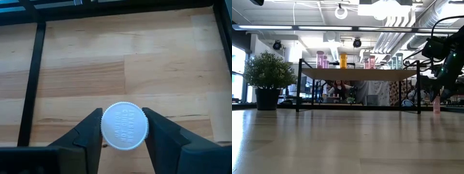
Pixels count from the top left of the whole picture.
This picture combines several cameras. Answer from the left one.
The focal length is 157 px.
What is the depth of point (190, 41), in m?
0.169
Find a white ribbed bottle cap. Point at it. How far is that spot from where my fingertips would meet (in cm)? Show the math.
Where the fingertips would meet: pixel (125, 114), depth ≈ 10.9 cm
White ribbed bottle cap: pixel (124, 126), depth ≈ 8.4 cm
Ahead = object depth - fingertip depth = 8.4 - 10.9 = -2.5 cm
Right of the fingertips ≈ -0.3 cm
Down from the fingertips ≈ 0.2 cm
Distance = √(ahead² + right² + down²) = √((-2.5)² + (-0.3)² + 0.2²) = 2.5 cm
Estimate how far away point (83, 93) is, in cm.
16.3
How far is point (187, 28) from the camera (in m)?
0.174
